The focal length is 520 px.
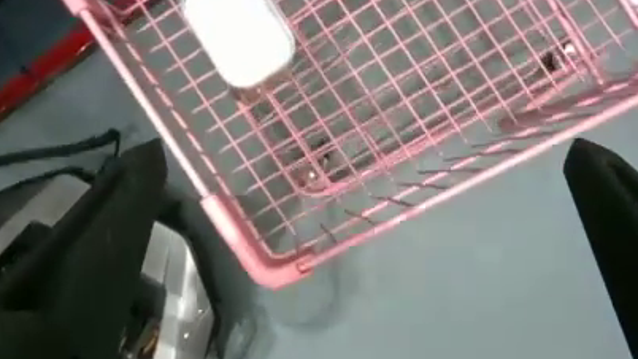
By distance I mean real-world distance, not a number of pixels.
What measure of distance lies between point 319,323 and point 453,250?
12.30 inches

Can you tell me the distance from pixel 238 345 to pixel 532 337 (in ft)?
1.986

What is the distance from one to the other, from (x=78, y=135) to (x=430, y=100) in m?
0.725

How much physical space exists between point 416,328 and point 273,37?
32.40 inches

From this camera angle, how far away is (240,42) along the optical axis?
389mm

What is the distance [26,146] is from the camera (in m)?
1.087

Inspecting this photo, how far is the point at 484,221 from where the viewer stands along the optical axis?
40.39 inches

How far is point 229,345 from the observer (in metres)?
1.105

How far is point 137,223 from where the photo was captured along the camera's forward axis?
0.355ft

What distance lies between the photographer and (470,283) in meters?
1.042

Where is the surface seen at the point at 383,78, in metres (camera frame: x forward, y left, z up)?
(1.023, -0.123, 0.197)

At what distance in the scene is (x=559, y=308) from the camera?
1.032 meters

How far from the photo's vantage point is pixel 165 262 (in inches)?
35.57

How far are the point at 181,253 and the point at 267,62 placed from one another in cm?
58.9

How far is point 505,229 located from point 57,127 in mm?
937

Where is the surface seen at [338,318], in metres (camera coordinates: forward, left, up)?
(1.076, -0.037, -0.289)

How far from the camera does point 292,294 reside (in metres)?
1.077

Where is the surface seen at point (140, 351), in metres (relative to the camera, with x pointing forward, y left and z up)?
(0.902, 0.313, -0.301)
